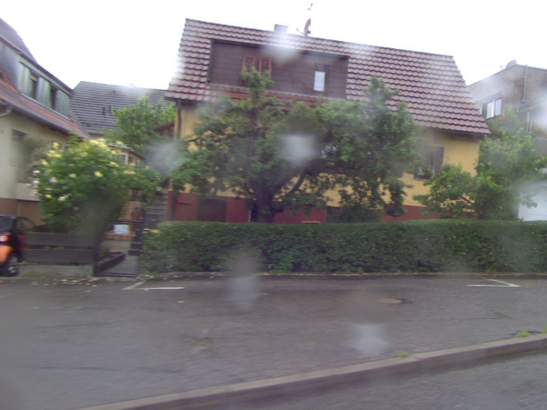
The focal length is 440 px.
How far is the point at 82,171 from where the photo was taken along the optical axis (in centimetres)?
991

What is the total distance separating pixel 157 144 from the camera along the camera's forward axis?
10511 millimetres

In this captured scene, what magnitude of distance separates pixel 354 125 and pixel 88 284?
238 inches

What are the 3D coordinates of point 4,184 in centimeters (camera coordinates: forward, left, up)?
(1432, 860, 61)

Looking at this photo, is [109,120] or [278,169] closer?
[278,169]

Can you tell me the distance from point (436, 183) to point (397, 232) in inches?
89.8

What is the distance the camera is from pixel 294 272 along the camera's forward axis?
34.2 ft

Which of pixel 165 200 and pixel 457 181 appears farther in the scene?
pixel 165 200

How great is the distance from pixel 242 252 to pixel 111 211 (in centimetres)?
409

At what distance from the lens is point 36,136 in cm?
1475

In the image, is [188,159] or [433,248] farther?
[433,248]

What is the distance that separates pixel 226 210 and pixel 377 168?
6.01 m

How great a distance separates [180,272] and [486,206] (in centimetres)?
788

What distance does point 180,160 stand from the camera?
9766mm

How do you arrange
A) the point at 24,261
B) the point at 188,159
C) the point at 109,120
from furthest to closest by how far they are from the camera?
the point at 109,120 → the point at 24,261 → the point at 188,159

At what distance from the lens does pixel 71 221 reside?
407 inches

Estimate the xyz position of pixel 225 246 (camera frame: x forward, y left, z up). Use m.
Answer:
(10.55, 1.16, -0.97)

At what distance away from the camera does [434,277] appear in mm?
9558

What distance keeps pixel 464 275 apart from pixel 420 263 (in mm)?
1164

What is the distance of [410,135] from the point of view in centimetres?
860

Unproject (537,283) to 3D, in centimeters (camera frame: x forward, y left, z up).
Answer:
(895, -556, -158)

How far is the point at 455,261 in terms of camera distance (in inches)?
429

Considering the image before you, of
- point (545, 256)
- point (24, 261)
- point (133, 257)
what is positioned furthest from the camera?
point (133, 257)
